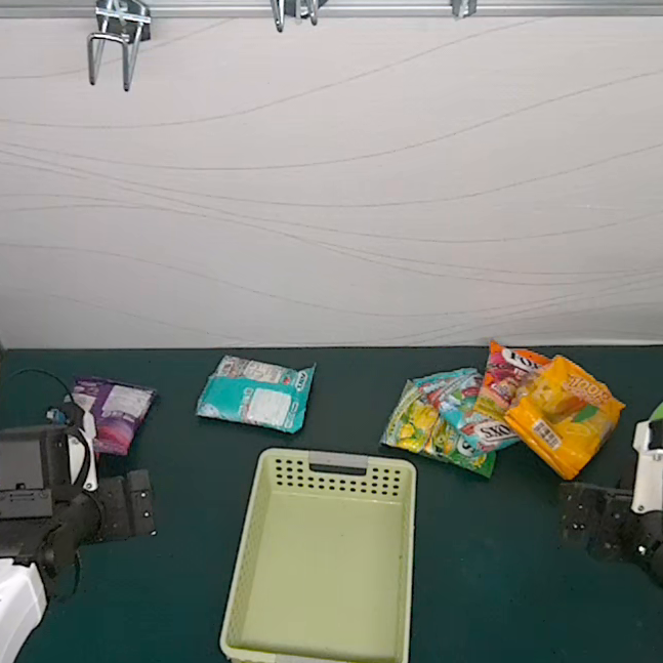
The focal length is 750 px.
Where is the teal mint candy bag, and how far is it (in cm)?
(275, 397), 116.2 cm
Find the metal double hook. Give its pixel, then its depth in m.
(121, 16), 0.805 m
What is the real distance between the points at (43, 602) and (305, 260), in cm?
70.2
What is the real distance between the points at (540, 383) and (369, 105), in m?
0.469
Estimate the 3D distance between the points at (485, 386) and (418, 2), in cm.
54.3
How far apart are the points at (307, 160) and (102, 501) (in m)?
0.522
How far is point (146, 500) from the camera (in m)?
0.781
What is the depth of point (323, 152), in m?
0.996
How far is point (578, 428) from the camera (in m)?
1.066
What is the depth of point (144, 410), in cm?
115.7
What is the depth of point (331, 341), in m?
1.259
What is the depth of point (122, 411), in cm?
112.4
